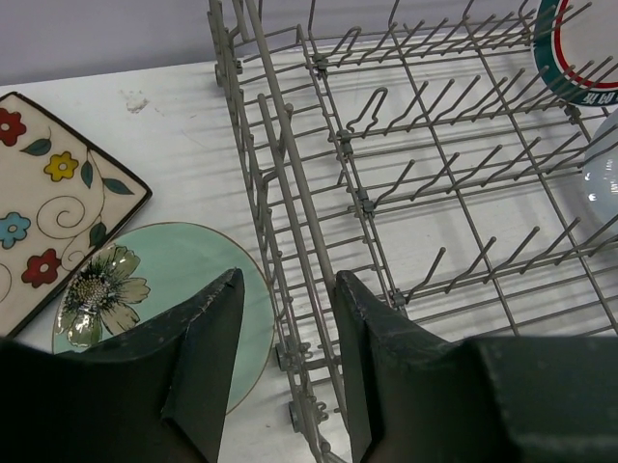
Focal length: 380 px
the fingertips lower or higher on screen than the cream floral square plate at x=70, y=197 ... Lower
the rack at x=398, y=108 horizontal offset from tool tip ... Right: 12cm
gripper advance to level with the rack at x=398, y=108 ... 35cm
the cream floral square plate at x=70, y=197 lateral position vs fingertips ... Left: 24cm
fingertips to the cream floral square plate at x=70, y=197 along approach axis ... 20cm
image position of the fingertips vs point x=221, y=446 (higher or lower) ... Higher
